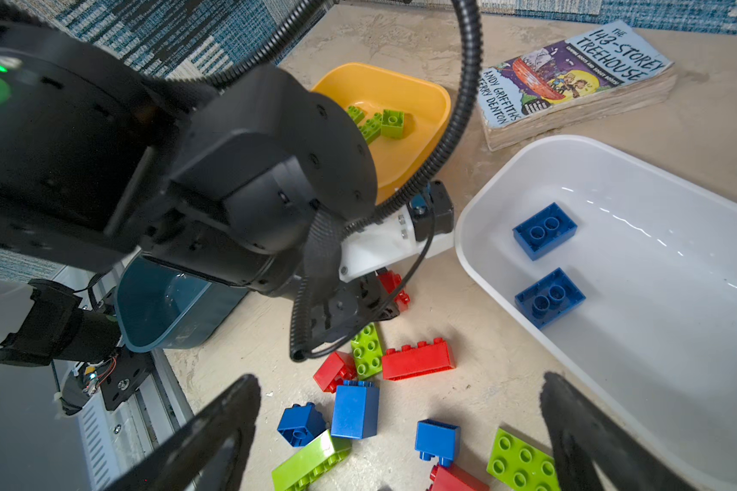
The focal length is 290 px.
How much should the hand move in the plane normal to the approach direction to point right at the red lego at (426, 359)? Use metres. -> 0.022 metres to the right, then 0.132 metres down
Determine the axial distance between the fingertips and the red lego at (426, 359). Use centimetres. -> about 12.9 centimetres
